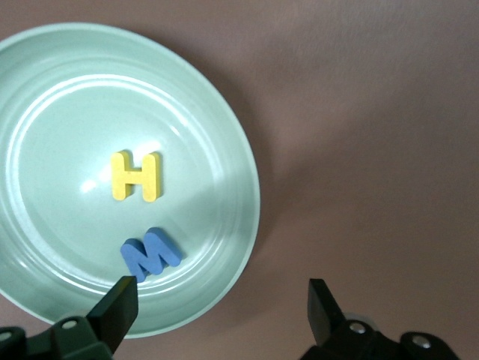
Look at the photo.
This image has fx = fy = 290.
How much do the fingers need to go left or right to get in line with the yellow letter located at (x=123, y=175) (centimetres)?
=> left 6.7
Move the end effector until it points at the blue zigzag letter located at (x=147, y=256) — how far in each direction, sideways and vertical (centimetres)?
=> left 5.8, up 0.5
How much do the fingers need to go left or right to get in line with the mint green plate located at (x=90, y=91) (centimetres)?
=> left 8.4
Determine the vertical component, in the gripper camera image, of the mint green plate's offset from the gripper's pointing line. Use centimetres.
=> up 11.7
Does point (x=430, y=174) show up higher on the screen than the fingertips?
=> yes
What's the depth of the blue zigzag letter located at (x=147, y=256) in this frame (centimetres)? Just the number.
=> 20.8
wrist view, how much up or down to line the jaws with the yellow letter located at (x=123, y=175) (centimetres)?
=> up 6.5
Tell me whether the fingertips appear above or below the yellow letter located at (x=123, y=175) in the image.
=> below
